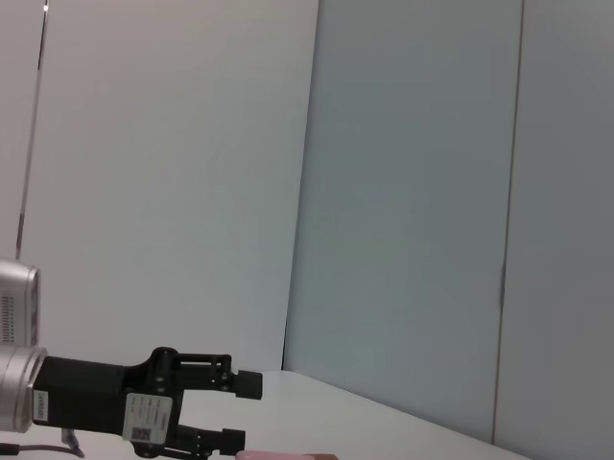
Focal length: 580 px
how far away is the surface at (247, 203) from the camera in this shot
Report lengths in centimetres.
91.5 centimetres
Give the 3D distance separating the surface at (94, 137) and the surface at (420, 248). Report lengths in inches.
18.1 inches
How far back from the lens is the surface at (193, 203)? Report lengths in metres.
0.865 metres
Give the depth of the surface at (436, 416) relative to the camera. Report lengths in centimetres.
71.4 centimetres
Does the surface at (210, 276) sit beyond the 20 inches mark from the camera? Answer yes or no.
yes
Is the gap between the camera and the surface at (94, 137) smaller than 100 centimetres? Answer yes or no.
yes
